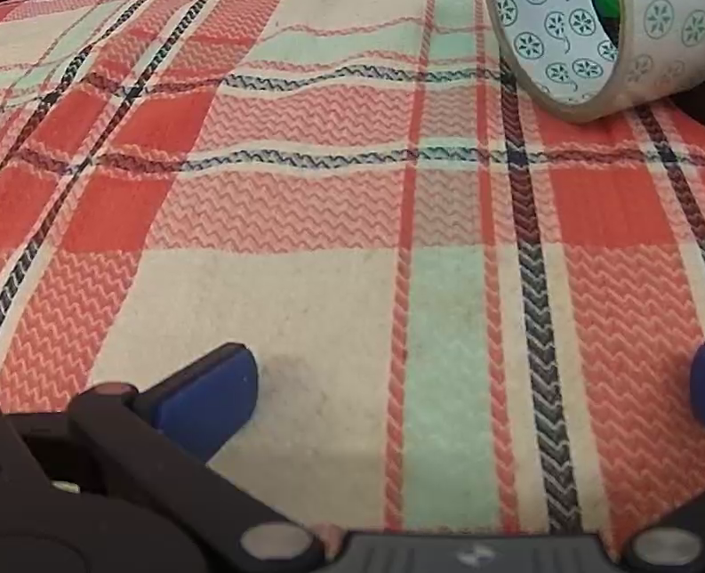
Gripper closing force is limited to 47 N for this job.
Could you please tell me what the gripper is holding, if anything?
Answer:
Nothing; it's empty.
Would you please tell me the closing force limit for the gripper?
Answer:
47 N
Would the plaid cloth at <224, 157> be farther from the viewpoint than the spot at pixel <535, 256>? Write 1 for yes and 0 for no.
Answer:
1
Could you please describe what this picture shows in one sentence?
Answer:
A dark gripper with blue-padded fingers is open above a red, cream, green and black plaid cloth, with a roll that looks like tape at the top right.
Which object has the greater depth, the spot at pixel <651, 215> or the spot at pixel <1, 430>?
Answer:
The spot at pixel <651, 215>
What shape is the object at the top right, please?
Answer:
A ring, or hollow cylinder.
